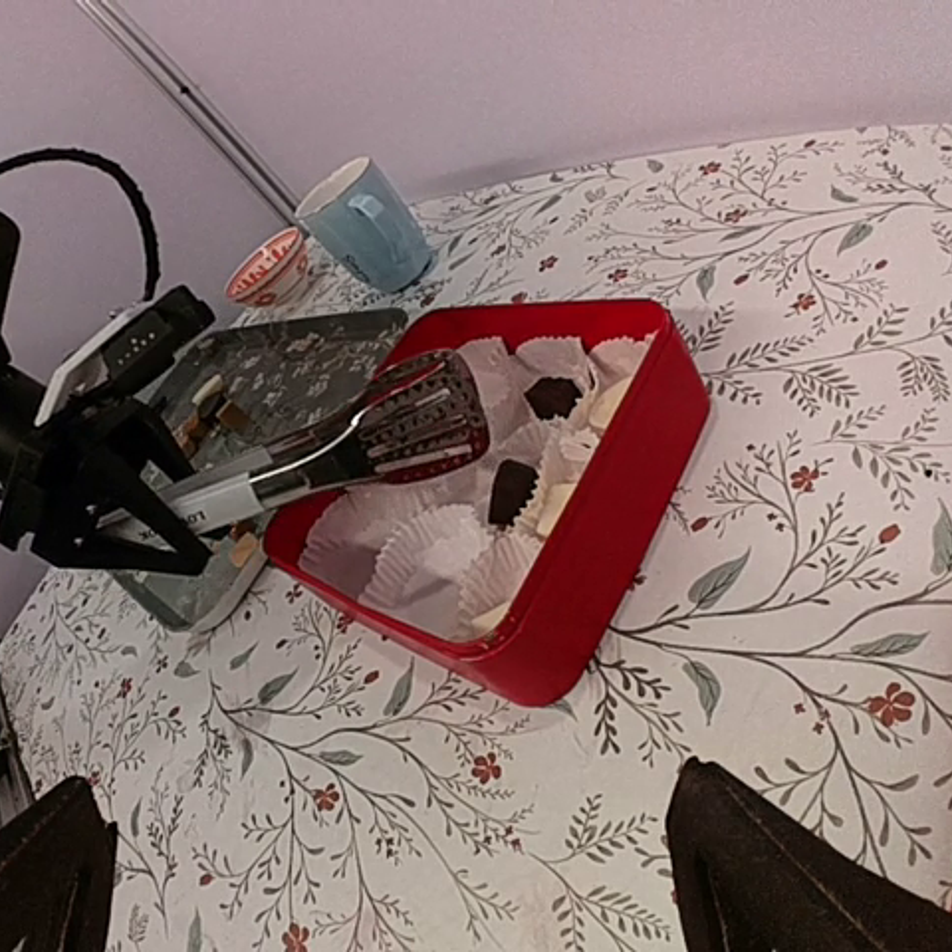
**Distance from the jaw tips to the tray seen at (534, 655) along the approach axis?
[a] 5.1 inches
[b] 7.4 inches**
a

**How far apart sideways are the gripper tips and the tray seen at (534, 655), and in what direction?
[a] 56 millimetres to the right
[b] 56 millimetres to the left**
a

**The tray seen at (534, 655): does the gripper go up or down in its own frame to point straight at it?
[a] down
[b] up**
a

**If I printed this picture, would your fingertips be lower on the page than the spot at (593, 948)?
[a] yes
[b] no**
b

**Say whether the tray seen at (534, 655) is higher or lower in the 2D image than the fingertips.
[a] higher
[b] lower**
a

